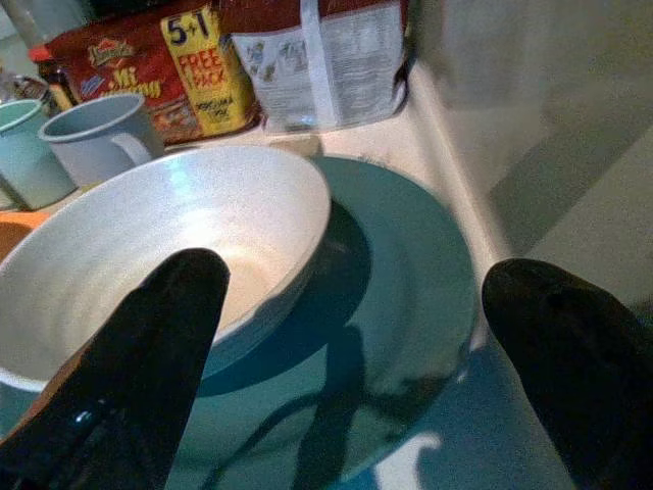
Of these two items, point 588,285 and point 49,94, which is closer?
point 588,285

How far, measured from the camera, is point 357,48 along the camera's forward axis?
0.327 meters

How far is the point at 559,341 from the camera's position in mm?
73

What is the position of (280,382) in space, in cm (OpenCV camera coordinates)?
(-1.9, 5.8, 16.7)

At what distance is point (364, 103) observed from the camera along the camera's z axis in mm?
353

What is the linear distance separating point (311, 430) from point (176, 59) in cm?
34.0

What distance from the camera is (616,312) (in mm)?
68

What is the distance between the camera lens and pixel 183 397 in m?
0.075

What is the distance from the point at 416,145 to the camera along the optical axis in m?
0.319

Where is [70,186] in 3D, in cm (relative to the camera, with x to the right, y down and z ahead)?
(-23.5, -4.9, 38.0)

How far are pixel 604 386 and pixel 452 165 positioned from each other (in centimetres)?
18.9

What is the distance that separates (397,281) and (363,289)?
16 mm

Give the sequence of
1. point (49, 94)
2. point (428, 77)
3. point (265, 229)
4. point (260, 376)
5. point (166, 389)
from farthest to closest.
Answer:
point (49, 94), point (428, 77), point (265, 229), point (260, 376), point (166, 389)

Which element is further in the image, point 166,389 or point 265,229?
point 265,229

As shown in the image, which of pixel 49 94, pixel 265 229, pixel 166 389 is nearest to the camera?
pixel 166 389

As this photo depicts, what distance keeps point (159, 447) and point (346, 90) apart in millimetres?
325

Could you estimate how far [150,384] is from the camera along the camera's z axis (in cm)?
6.5

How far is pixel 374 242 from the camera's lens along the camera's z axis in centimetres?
21.0

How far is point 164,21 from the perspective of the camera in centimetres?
35.2

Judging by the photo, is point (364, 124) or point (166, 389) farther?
point (364, 124)

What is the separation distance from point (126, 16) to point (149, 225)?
0.256 meters

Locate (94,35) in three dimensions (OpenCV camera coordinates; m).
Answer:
(-0.209, -0.184, 0.371)

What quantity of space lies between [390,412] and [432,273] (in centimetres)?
6.5
